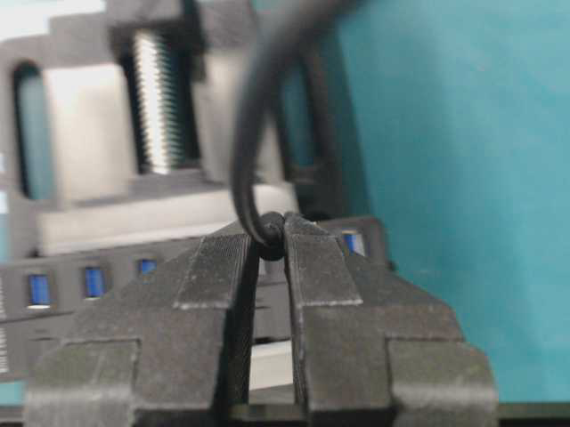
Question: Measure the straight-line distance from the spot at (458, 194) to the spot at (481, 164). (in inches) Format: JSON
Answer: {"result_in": 0.8}

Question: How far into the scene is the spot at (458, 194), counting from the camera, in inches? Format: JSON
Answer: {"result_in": 11.9}

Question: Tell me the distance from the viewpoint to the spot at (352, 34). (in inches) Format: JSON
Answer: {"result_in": 12.1}

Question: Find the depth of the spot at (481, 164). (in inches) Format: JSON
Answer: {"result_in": 12.0}

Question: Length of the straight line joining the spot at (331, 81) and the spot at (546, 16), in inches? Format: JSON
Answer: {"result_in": 5.0}

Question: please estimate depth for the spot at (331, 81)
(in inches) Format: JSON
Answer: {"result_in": 11.9}

